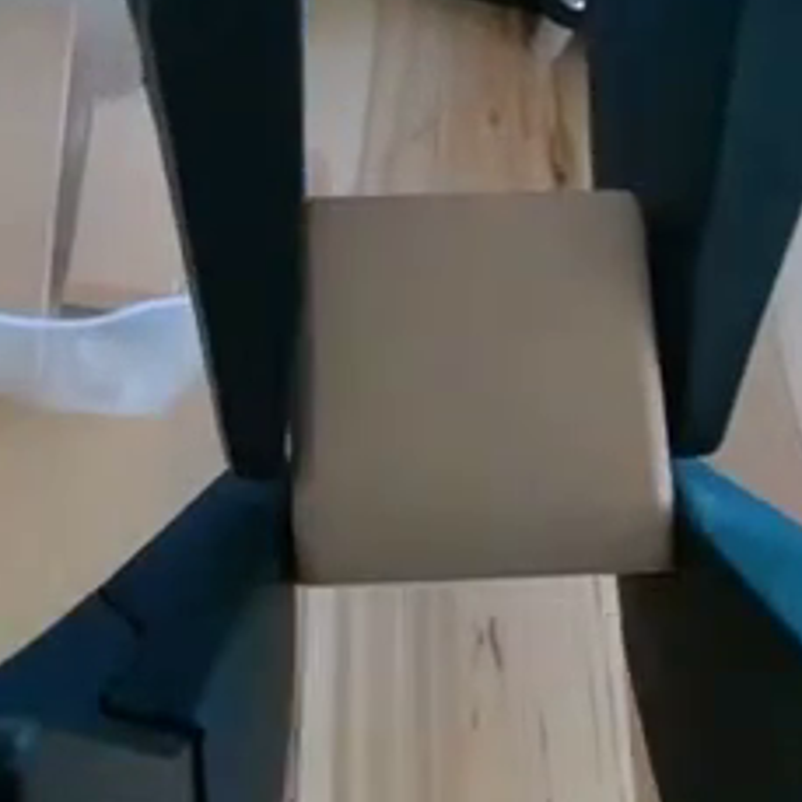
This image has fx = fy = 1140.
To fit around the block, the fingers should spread 28 mm.
